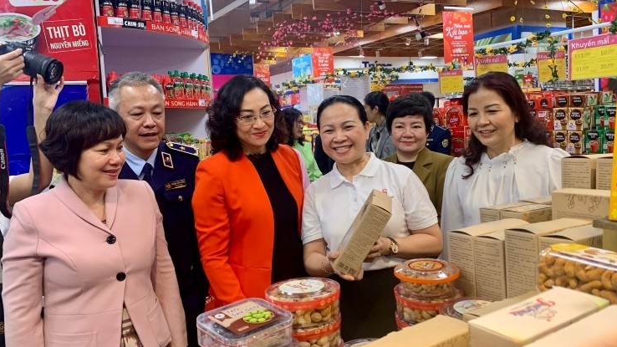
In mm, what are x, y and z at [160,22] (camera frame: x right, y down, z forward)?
(-1032, -1052, 3396)

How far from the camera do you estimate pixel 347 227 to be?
203cm

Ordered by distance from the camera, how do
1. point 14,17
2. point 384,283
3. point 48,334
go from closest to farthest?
point 48,334 < point 384,283 < point 14,17

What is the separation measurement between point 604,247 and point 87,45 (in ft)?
9.36

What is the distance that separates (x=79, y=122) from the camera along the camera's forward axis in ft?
5.71

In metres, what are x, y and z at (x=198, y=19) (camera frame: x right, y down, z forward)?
(-0.87, -1.22, 3.88)

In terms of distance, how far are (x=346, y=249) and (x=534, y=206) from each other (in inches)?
29.9

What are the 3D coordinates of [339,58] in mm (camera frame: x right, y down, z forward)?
(1285, -4724, 19843)

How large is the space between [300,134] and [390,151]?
1.28m

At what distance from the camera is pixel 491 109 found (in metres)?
2.33

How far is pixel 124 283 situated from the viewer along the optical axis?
179cm

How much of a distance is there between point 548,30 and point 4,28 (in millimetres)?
5636

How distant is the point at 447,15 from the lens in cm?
804

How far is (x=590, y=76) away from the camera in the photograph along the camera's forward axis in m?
4.55

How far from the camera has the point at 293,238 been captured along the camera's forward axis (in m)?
2.20

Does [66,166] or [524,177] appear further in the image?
[524,177]

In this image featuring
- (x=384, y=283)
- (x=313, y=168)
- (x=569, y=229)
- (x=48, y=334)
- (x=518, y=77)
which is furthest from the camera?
(x=518, y=77)

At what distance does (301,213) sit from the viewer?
7.30 ft

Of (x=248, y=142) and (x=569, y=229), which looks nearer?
(x=569, y=229)

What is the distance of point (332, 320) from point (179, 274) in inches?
43.9

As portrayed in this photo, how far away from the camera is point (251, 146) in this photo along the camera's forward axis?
2.22 meters

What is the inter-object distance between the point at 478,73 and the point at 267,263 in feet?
18.0

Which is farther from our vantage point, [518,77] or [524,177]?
[518,77]
